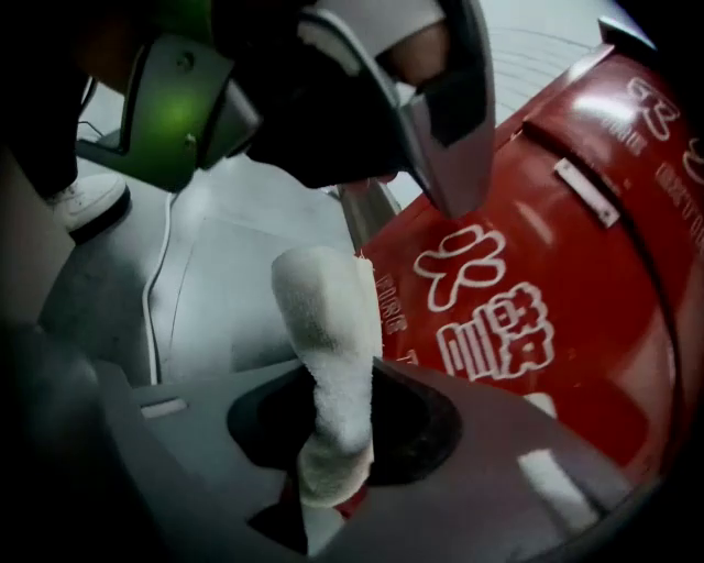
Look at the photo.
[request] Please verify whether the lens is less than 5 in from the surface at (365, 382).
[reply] yes
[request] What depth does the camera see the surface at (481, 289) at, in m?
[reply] 0.08
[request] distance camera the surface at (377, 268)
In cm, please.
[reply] 14
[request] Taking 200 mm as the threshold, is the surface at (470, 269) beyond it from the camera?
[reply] no
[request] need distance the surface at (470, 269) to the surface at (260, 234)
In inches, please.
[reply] 14
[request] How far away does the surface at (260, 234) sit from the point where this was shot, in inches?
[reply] 12
